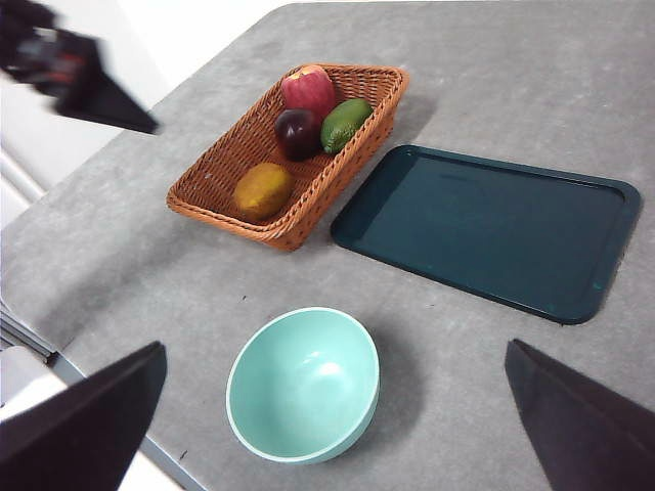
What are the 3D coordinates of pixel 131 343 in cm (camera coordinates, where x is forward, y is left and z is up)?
(48.7, 21.5, -10.4)

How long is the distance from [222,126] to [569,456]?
2.332ft

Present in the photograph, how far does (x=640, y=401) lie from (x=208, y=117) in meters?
0.689

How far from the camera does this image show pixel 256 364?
37.1 centimetres

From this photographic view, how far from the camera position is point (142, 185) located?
68.1 centimetres

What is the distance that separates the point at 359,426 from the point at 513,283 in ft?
0.611

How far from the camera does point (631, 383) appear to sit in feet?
1.074

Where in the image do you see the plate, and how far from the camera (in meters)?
[492,229], 0.444 meters

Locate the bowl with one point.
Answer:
(303, 385)

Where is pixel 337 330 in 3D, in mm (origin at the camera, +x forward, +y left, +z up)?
(383, -1, -72)

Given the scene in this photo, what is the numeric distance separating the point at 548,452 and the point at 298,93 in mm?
546

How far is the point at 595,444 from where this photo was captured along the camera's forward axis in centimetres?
8.6

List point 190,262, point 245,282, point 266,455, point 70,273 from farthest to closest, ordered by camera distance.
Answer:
1. point 70,273
2. point 190,262
3. point 245,282
4. point 266,455

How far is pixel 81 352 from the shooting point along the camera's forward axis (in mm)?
498

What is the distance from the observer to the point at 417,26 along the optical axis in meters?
0.758

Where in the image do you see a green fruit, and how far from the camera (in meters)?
(345, 123), 0.535 meters

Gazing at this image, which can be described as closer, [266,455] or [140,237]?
[266,455]

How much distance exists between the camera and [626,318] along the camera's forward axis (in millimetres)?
358

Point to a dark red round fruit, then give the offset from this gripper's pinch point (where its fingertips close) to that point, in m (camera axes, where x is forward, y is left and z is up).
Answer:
(297,131), offset (0.429, 0.047, 0.165)

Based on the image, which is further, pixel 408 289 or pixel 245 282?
pixel 245 282

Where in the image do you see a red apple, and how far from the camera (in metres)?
(307, 89), 0.582 metres

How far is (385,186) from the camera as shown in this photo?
20.70 inches
